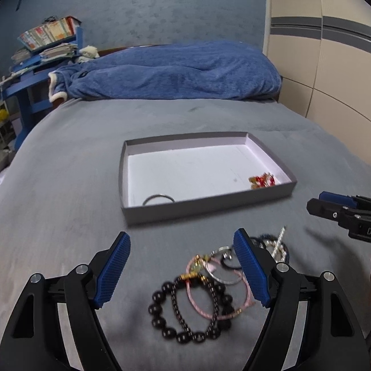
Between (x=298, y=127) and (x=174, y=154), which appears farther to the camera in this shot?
(x=298, y=127)

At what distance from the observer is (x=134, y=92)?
32.20 inches

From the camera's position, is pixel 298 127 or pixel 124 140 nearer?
pixel 124 140

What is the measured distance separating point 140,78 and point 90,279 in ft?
3.248

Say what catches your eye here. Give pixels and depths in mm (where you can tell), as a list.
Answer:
- pink cord bracelet (196,302)
- shallow grey box (137,212): 212 mm
- black bead bracelet (166,330)
- silver bangle (219,277)
- dark ring-shaped bangle (158,198)
- red-gold ornament (262,181): 299 mm

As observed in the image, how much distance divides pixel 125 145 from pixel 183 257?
248mm

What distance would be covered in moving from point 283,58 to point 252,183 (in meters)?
1.815

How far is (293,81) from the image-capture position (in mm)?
1227

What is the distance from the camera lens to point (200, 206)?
233 millimetres

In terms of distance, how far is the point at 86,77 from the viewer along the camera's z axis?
0.725 meters

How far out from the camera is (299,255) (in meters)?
0.195

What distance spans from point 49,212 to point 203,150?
33.4 cm

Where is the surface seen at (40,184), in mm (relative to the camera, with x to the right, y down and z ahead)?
(-304, -4, 275)

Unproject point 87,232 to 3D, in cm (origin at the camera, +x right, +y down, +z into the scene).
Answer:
(-13.8, 6.5, 21.3)

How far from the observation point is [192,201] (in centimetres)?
22.2

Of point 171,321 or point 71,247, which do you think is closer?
point 171,321

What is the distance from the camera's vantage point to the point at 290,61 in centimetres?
116.2

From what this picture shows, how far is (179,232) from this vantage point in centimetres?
22.6
